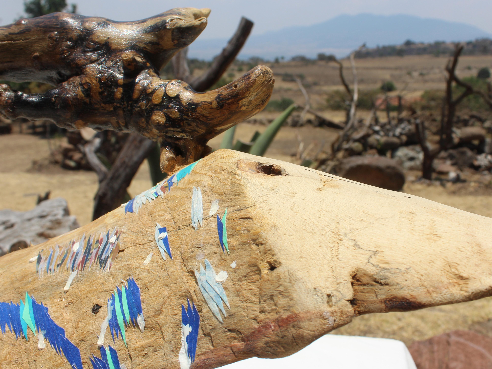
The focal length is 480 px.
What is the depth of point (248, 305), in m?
0.337
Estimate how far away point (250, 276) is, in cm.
33.9
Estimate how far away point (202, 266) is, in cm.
34.8
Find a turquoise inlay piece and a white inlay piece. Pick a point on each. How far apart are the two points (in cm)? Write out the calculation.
Turquoise inlay piece: pixel (119, 316), depth ≈ 35.1 cm
White inlay piece: pixel (184, 350), depth ≈ 34.4 cm
Gap across the image ≈ 5.3 cm
Depth gap = 35.1 - 34.4 = 0.7 cm
Total distance = √(gap across the image² + depth gap²) = √(5.3² + 0.7²) = 5.3 cm
